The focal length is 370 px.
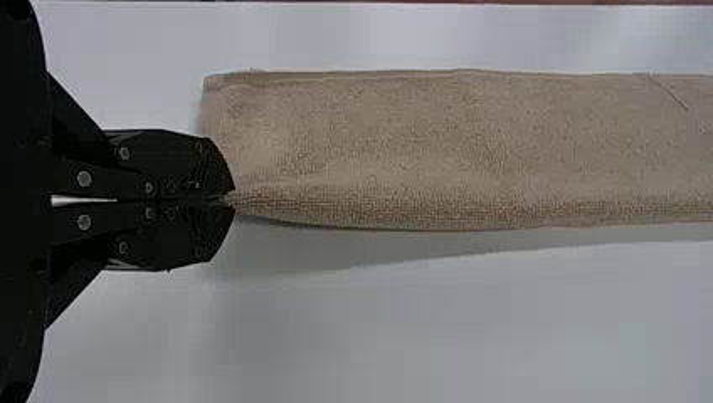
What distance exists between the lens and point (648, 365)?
0.231 meters

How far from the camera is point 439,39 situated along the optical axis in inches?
15.17

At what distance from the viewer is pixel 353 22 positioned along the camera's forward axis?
38.9 cm

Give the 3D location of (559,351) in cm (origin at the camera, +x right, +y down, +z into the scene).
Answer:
(13.1, 9.8, 23.3)

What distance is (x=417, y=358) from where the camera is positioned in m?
0.228

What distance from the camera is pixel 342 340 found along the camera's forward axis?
232mm

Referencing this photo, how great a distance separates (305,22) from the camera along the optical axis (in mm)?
381

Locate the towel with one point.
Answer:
(470,151)

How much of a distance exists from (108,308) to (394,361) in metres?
0.183

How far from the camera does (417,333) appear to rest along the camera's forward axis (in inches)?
9.31

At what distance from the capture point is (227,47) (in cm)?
34.7

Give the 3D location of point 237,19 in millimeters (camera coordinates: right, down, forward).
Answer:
(-123, -187, 374)
